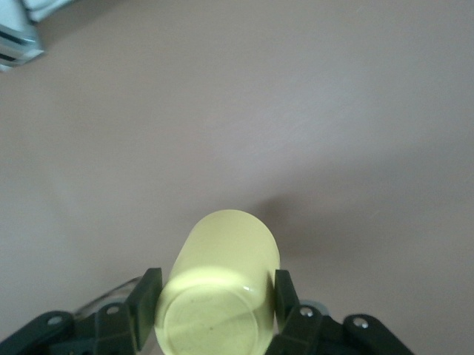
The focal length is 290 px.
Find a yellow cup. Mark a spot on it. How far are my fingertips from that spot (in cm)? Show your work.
Where the fingertips would meet: at (220, 282), depth ~ 16.4 cm
Yellow cup: at (215, 308), depth ~ 12.9 cm
Ahead = object depth - fingertip depth = 12.9 - 16.4 = -3.5 cm
Right of the fingertips ~ 0.0 cm
Down from the fingertips ~ -0.1 cm
Distance = sqrt(ahead**2 + right**2 + down**2) = sqrt((-3.5)**2 + 0.0**2 + (-0.1)**2) = 3.5 cm
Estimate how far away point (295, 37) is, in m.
0.347
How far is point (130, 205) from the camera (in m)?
0.407
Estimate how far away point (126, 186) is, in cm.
40.5
